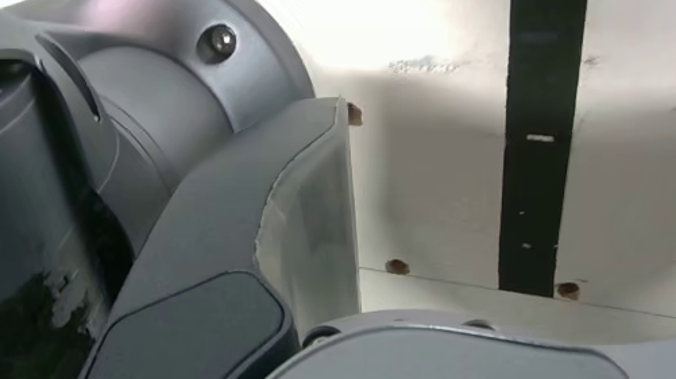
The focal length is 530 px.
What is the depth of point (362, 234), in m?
0.211
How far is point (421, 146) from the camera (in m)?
0.181
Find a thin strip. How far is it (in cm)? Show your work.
Pixel: (545, 69)
Endpoints: (509, 61), (579, 69)
Span in the image = sqrt((579 - 509)^2 + (69 - 61)^2) = 70 px
Real span: about 2.0 cm
Depth = focal length * real span / span in the image = 530 * 2.0 / 70 = 15.1 cm
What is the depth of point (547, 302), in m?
0.199
